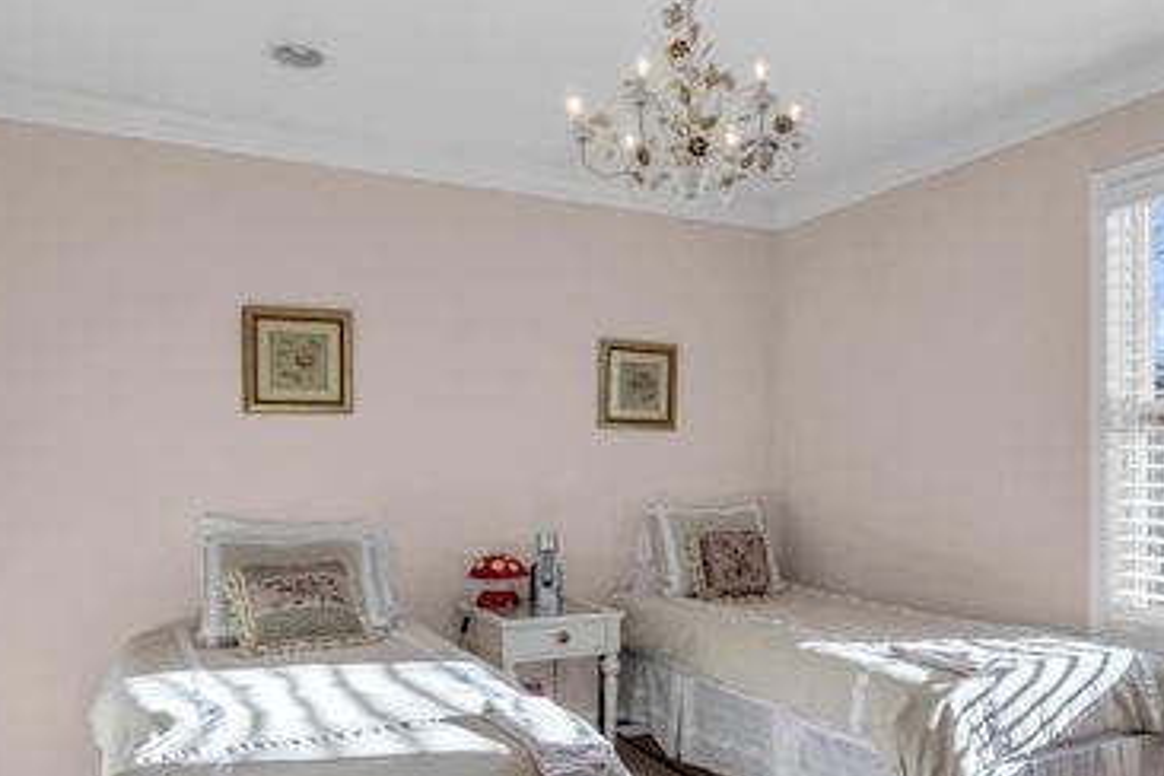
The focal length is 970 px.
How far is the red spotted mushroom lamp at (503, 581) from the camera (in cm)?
404.7
